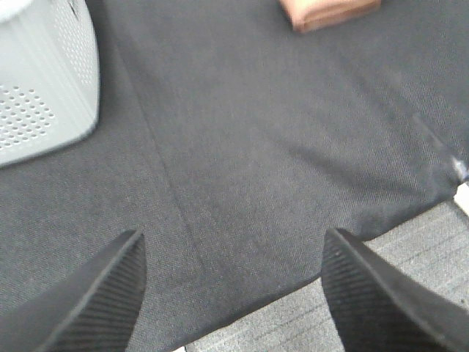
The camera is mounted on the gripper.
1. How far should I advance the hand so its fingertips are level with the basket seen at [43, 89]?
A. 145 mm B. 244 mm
B
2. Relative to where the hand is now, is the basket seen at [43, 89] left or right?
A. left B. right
A
